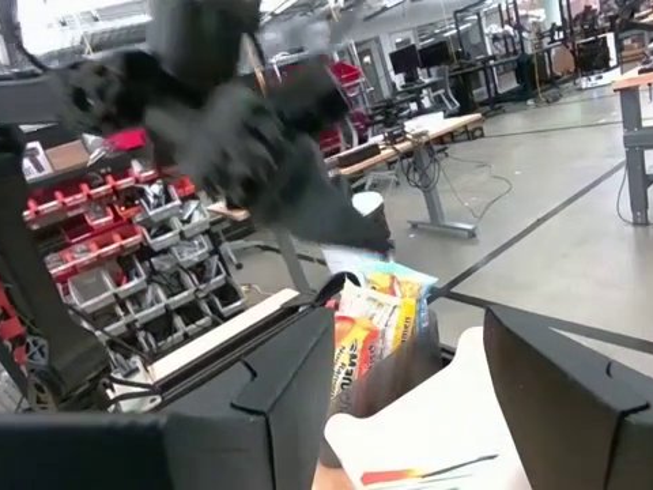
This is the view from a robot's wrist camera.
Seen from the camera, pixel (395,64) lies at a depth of 5010 mm.
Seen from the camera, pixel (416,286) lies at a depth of 483 mm.
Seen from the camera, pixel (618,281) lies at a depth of 1910 mm.
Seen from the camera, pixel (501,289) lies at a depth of 2228 mm.
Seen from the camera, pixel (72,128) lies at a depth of 350 mm.
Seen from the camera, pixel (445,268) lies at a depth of 2656 mm.
